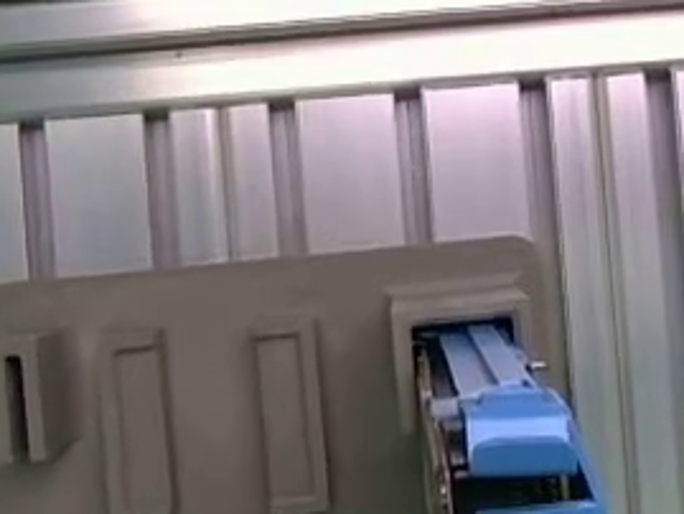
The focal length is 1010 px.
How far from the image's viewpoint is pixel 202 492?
1.041 ft

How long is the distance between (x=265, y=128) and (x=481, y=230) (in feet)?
0.246

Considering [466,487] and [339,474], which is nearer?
[466,487]

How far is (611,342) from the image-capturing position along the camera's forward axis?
12.40 inches

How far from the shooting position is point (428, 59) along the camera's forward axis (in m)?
0.312

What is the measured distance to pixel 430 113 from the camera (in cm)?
31.3

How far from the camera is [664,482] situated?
317 millimetres

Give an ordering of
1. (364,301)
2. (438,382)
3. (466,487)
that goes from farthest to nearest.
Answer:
(364,301) > (438,382) > (466,487)

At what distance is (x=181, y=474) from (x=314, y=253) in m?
0.078

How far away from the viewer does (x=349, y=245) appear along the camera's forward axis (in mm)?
317

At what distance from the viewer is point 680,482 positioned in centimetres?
31.7

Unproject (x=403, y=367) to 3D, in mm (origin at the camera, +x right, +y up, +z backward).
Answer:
(17, -30, -285)

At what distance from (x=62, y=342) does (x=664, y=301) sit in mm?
185

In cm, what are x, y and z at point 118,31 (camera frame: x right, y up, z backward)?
(-7.0, 7.1, -31.5)

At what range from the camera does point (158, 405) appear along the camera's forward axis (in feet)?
1.017

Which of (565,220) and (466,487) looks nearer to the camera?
(466,487)
